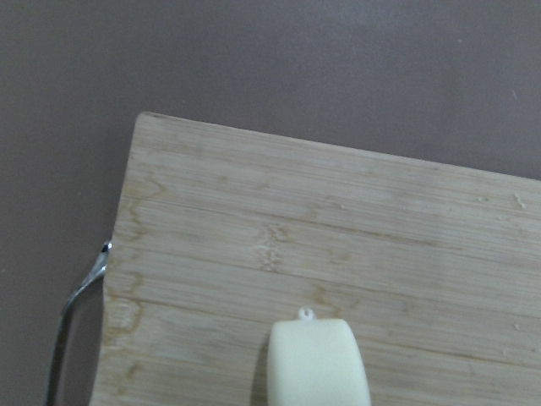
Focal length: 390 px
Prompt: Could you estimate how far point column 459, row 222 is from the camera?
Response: 18.4 centimeters.

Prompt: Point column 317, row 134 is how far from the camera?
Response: 20.0 centimeters.

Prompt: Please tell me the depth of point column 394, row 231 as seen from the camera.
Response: 18.3 centimeters.

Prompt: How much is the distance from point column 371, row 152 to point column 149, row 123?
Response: 10.6 centimeters.

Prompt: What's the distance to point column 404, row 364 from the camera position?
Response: 17.8 centimeters.

